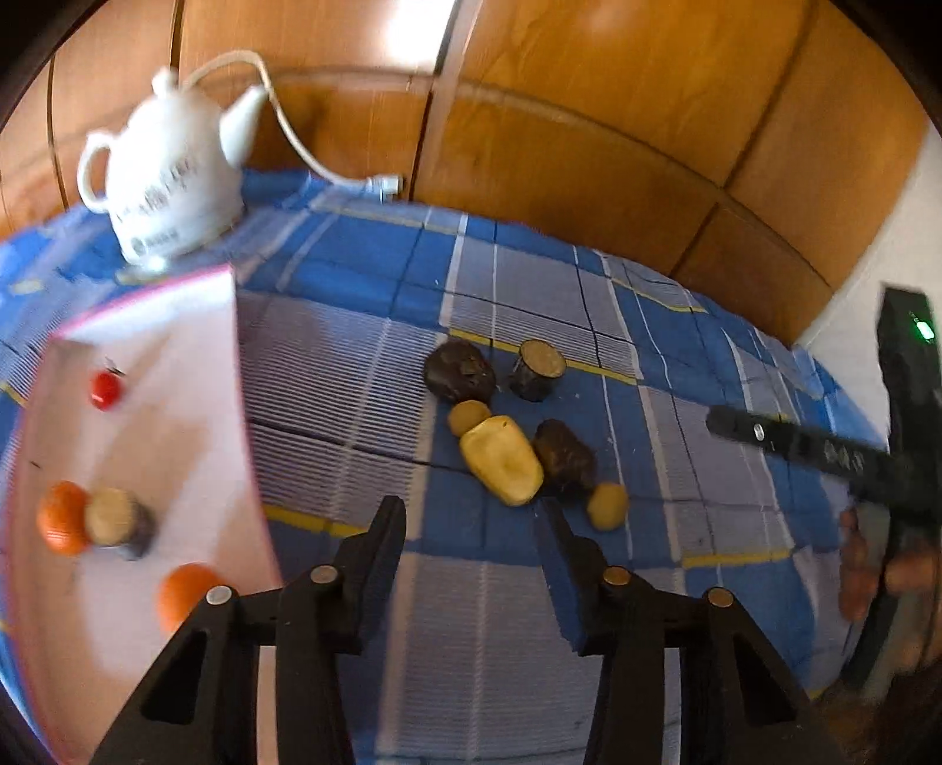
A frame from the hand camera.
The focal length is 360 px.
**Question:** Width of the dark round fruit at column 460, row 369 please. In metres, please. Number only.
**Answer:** 0.043

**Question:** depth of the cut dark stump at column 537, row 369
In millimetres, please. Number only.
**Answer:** 225

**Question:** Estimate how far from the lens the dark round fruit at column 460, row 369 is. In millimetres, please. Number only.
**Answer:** 213

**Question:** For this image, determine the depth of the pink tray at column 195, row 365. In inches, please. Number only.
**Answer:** 7.2

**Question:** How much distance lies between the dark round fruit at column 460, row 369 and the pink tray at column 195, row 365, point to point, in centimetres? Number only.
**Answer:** 17.3

